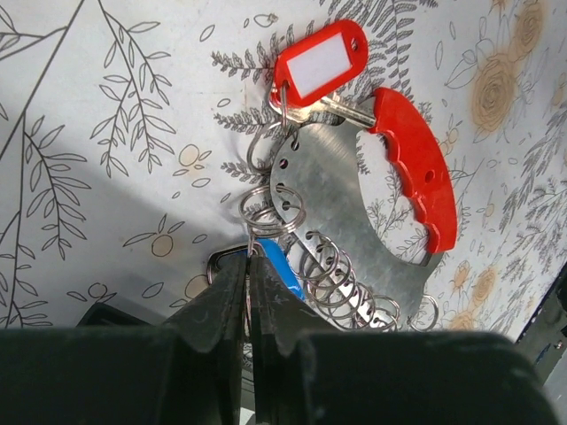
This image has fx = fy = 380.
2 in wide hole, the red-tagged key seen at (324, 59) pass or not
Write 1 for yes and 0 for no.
1
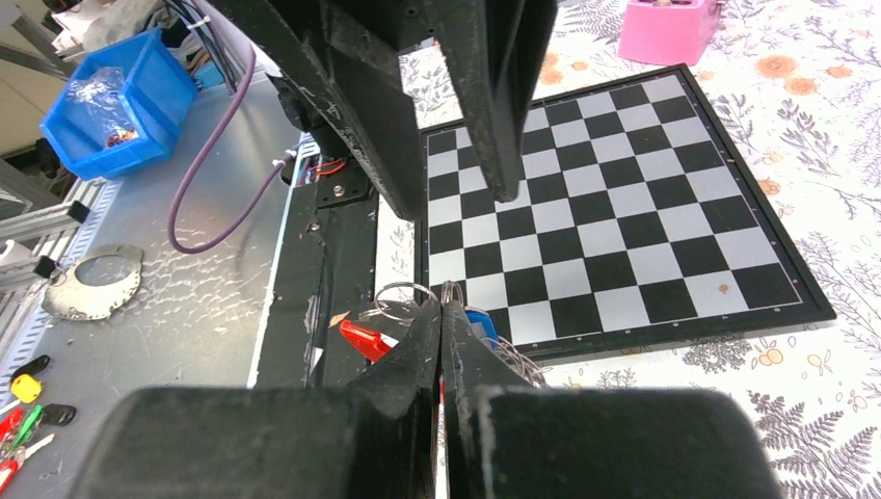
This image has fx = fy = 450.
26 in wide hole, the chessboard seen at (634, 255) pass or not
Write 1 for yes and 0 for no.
1
